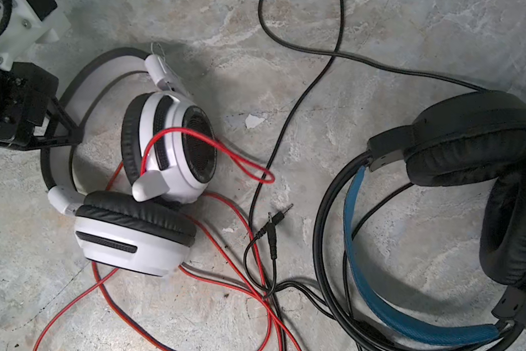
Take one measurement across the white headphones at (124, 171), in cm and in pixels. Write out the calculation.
Actual span ≈ 19.0 cm
Edge pixels: (98, 261), (158, 56)
Apparent span = √((158 − 98)² + (261 − 56)²) = 214 px
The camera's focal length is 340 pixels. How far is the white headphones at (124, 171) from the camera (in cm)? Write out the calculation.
Distance from the camera = focal length × actual span / apparent span = 340 × 19.0 / 214 = 30.2 cm
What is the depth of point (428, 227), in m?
0.330
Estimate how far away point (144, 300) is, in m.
0.352
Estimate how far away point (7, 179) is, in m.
0.394
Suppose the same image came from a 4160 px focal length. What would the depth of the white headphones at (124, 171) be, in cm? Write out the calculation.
Distance from the camera = focal length × actual span / apparent span = 4160 × 19.0 / 214 = 369.3 cm
